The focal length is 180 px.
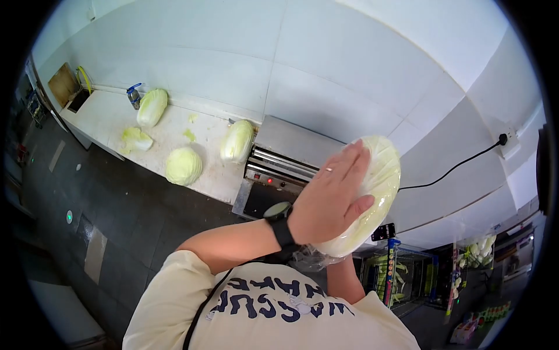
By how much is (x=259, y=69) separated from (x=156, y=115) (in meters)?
0.62

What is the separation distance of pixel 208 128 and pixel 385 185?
873 mm

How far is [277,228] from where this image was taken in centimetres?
24.0

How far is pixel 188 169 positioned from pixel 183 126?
0.33 m

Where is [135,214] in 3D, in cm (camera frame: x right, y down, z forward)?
(-138.8, 42.9, 128.9)

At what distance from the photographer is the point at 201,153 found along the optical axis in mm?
826

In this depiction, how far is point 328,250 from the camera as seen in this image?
0.27 m

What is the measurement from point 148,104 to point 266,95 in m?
0.66

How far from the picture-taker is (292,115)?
2.680 ft

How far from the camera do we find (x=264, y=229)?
0.806ft

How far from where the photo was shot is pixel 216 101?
33.83 inches

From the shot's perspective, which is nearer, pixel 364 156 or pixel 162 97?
pixel 364 156

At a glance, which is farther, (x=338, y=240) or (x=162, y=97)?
(x=162, y=97)

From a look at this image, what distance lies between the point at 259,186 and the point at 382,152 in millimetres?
500

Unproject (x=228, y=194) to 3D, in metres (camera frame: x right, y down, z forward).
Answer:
(-0.220, 0.107, 0.767)

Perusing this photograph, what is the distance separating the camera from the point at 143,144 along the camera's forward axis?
0.77 m

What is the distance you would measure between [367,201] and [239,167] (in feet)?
2.14

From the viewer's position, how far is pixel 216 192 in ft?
2.49

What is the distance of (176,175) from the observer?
2.228 ft

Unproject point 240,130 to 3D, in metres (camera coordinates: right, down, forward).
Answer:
(-0.161, -0.171, 0.747)

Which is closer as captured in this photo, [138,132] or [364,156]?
[364,156]
